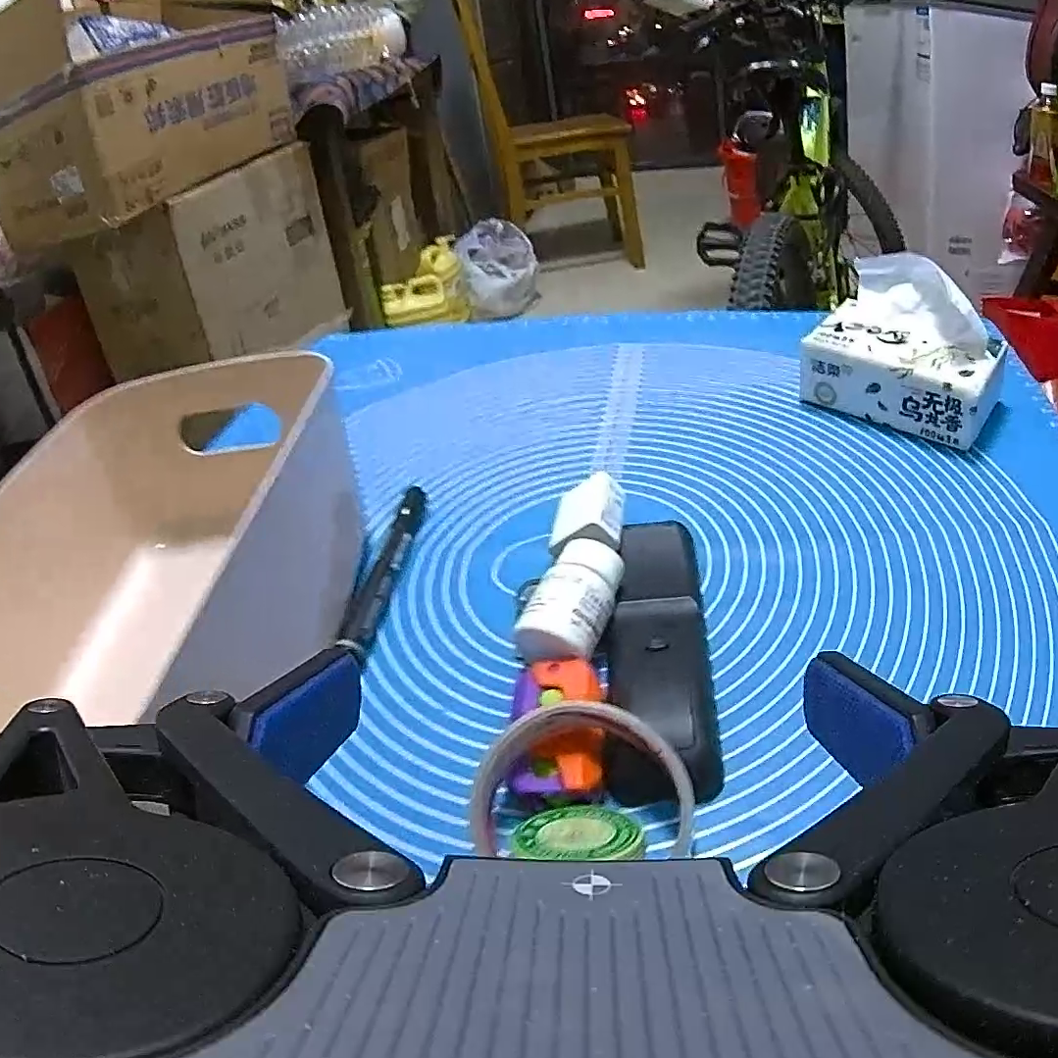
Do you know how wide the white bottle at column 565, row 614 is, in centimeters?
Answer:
3.7 centimeters.
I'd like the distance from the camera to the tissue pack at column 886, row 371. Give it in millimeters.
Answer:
456 millimeters.
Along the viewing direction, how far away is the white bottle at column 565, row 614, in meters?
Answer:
0.328 meters.
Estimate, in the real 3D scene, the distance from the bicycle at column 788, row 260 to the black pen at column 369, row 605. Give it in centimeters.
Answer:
62.0 centimeters.
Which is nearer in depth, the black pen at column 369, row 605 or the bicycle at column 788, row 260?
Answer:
The black pen.
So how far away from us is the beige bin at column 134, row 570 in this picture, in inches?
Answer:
17.1 inches.
